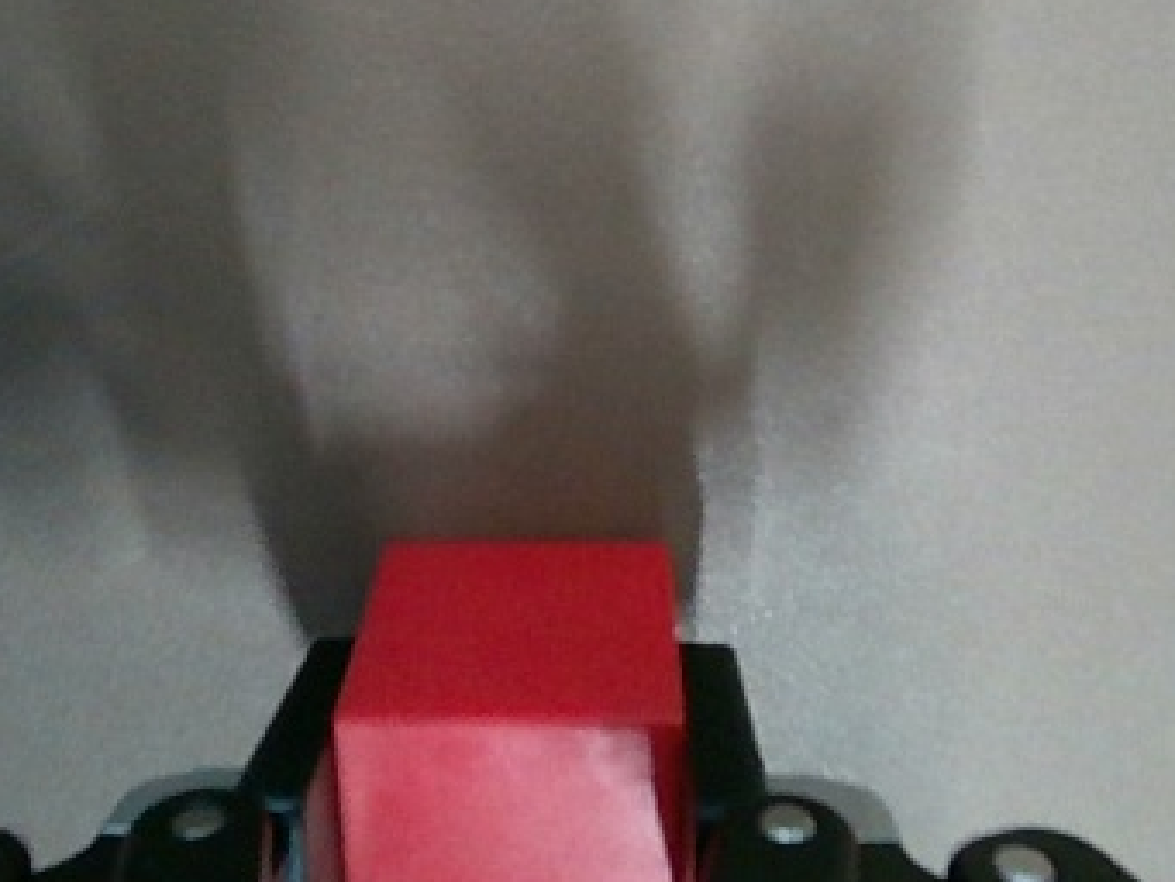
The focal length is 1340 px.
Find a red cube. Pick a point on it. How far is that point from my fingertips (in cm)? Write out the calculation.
Where the fingertips would meet: at (526, 777), depth ≈ 16.4 cm
Red cube: at (511, 704), depth ≈ 13.5 cm
Forward = object depth - fingertip depth = 13.5 - 16.4 = -2.9 cm
Right of the fingertips ≈ 0.0 cm
Down from the fingertips ≈ -1.9 cm
Total distance = √(forward² + right² + down²) = √((-2.9)² + 0.0² + (-1.9)²) = 3.5 cm
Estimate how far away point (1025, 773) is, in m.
0.181
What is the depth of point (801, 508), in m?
0.163
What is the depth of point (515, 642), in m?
0.145
